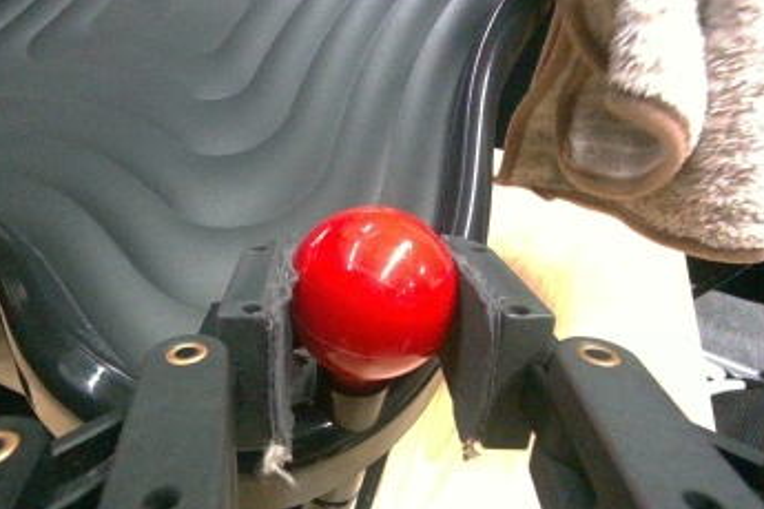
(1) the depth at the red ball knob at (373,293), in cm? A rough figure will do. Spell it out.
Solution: nine centimetres
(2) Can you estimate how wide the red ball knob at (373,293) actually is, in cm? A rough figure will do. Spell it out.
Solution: three centimetres
